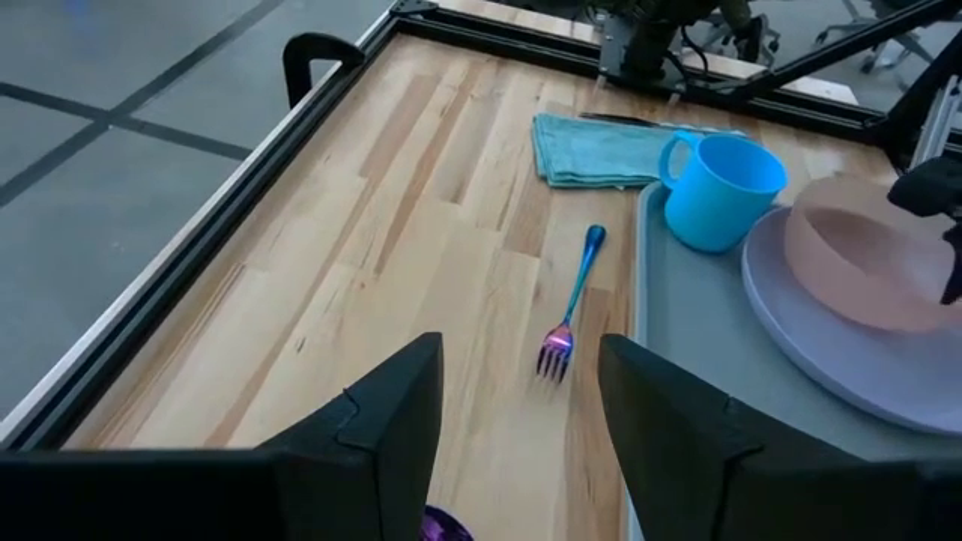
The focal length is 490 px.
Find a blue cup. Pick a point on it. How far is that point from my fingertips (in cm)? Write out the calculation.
Where the fingertips would meet: at (529, 360), depth ≈ 11.0 cm
Blue cup: at (726, 155), depth ≈ 48.1 cm
Ahead = object depth - fingertip depth = 48.1 - 11.0 = 37.1 cm
Right of the fingertips ≈ 23.1 cm
Down from the fingertips ≈ -13.8 cm
Total distance = √(ahead² + right² + down²) = √(37.1² + 23.1² + (-13.8)²) = 45.8 cm
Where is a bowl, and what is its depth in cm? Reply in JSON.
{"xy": [869, 256], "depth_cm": 51.2}
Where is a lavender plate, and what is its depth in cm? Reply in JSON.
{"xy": [890, 373], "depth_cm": 42.9}
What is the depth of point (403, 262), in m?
0.443
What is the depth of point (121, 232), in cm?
145.4
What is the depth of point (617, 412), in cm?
9.5
